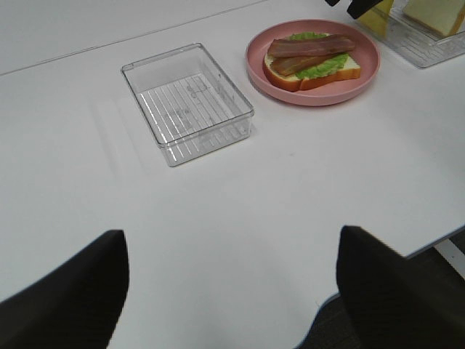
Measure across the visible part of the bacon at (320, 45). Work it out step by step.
Real size ~ 13.5 cm
Edges: (268, 50), (353, 42)
Size in the image = sqrt((353 - 268)**2 + (50 - 42)**2) = 85 px
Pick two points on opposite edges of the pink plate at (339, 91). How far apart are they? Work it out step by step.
Real size ~ 20.3 cm
Edges: (247, 62), (379, 62)
Size in the image = 379 - 247 = 132 px
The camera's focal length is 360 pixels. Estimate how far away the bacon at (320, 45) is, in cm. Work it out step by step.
Distance from the camera = focal length * real size / size in the image = 360 * 13.5 / 85 = 57.2 cm
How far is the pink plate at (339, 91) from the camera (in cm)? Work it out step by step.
Distance from the camera = focal length * real size / size in the image = 360 * 20.3 / 132 = 55.4 cm
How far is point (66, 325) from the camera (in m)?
0.078
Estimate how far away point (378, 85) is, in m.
0.560
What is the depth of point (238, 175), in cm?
45.7
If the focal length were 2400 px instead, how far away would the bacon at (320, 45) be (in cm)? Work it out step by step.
Distance from the camera = focal length * real size / size in the image = 2400 * 13.5 / 85 = 381.2 cm
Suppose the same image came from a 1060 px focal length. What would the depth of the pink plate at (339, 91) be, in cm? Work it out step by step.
Distance from the camera = focal length * real size / size in the image = 1060 * 20.3 / 132 = 163.0 cm
